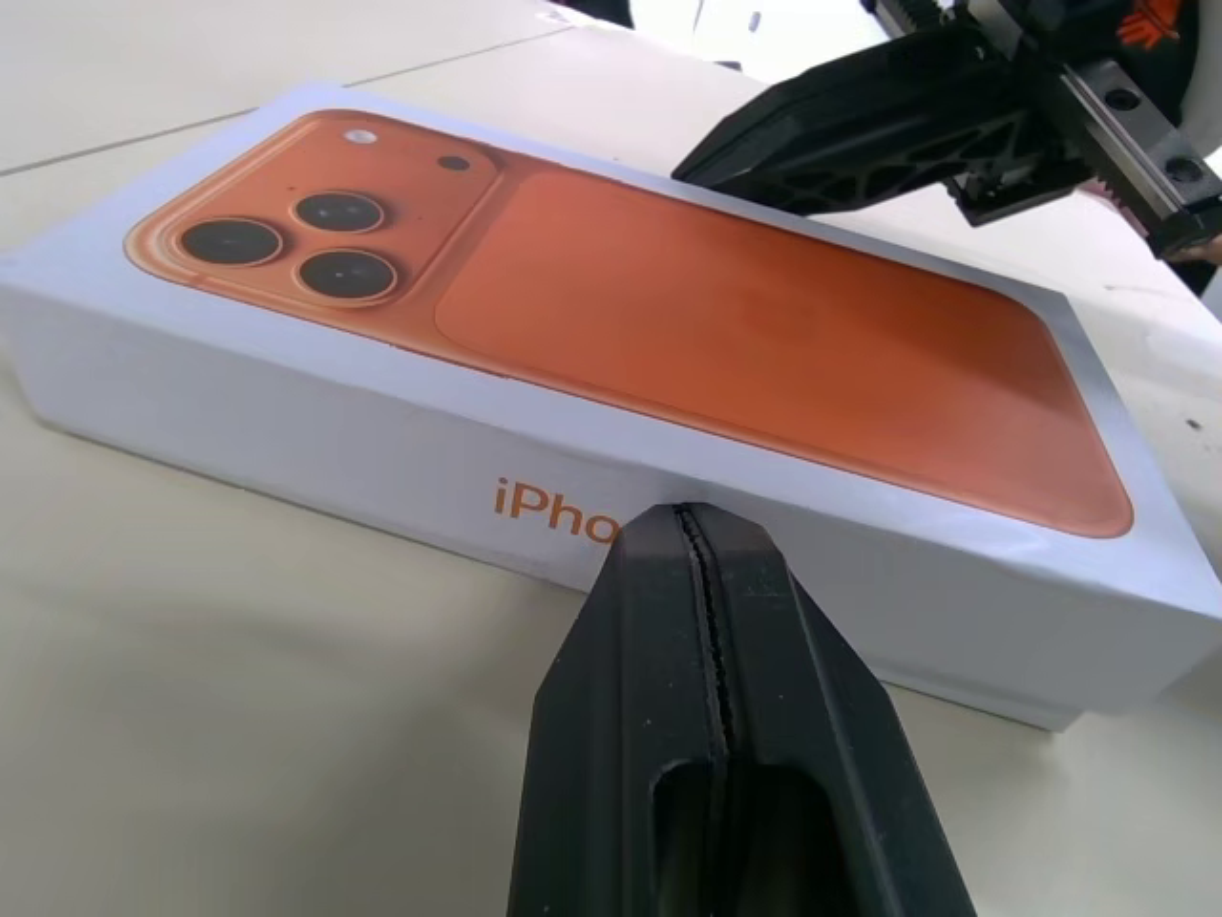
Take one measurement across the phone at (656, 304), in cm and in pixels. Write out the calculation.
True size ≈ 15.8 cm
Opposite edges: (205, 180), (1092, 425)
Size in pixels = √((1092 − 205)² + (425 − 180)²) = 920 px
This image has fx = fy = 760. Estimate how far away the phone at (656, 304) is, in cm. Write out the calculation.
Distance from the camera = focal length × true size / size in pixels = 760 × 15.8 / 920 = 13.1 cm
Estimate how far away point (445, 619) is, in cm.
11.0
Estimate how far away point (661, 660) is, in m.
0.063
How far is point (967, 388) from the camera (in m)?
0.128
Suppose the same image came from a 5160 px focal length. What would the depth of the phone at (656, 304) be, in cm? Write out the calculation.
Distance from the camera = focal length × true size / size in pixels = 5160 × 15.8 / 920 = 88.6 cm
